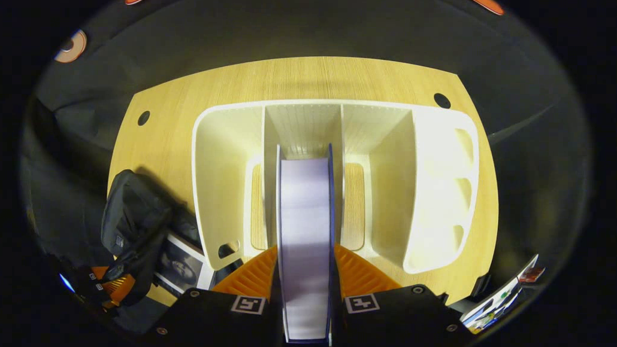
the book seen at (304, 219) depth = 0.128m.
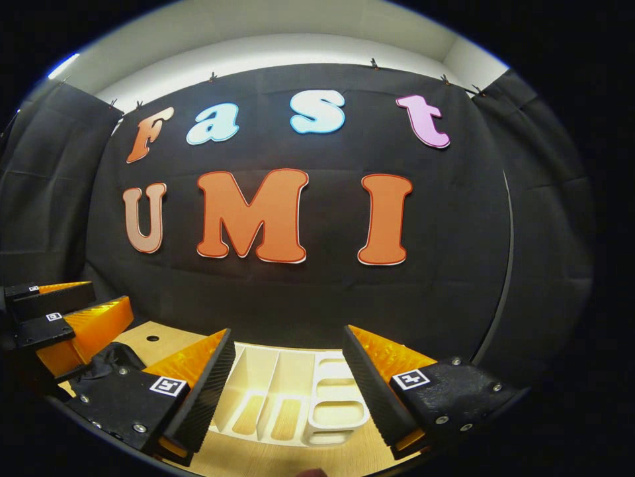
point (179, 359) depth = 0.079m.
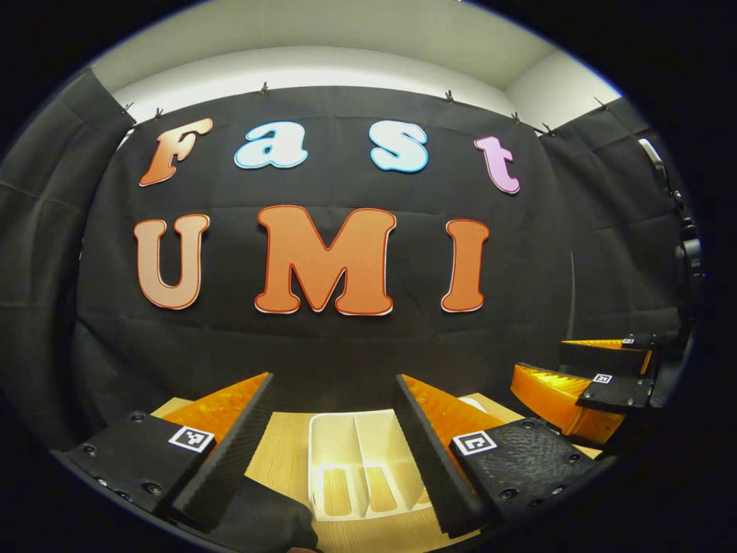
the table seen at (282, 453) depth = 0.420m.
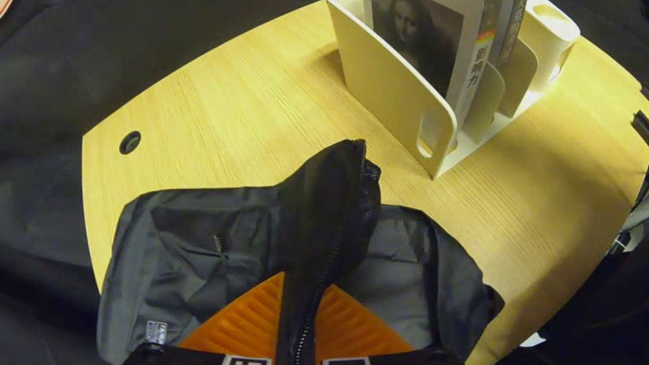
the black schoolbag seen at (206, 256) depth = 0.308m.
